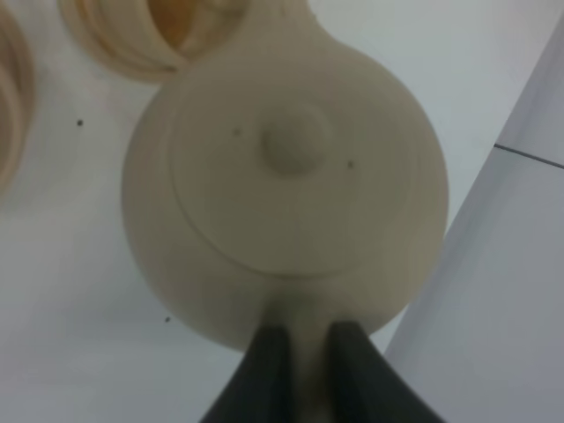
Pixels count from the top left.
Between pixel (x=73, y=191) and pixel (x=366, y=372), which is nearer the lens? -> pixel (x=366, y=372)
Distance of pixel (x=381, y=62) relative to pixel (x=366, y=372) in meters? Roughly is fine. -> 0.24 meters
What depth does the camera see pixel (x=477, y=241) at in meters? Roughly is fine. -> 0.44 meters
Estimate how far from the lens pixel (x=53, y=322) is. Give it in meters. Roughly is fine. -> 0.23 meters
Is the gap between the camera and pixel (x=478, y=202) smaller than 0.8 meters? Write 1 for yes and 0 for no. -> 1
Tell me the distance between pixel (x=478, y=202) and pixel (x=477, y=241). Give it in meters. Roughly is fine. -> 0.03 meters
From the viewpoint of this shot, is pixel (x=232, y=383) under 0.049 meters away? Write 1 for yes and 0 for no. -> 0
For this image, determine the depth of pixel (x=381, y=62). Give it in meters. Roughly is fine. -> 0.30 meters
